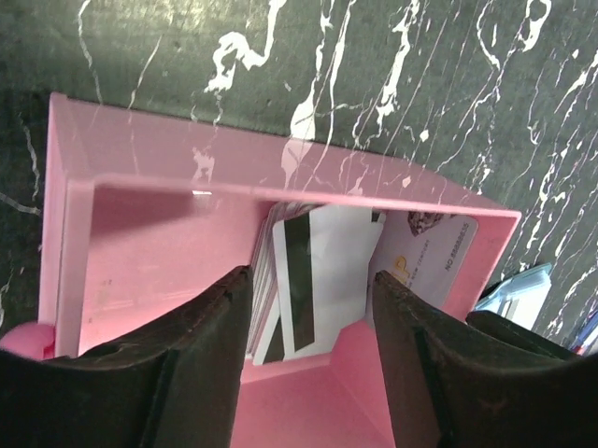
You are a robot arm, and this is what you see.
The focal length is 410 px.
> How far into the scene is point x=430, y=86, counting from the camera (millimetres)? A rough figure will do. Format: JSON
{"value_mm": 208}
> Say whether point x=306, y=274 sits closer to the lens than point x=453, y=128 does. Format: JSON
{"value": true}
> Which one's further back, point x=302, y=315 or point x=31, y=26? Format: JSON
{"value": "point x=302, y=315"}
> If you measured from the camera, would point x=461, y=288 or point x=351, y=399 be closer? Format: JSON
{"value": "point x=461, y=288"}
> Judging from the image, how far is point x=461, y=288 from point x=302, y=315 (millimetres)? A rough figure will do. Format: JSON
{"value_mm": 79}
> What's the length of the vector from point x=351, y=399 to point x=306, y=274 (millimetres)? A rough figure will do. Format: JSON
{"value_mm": 96}
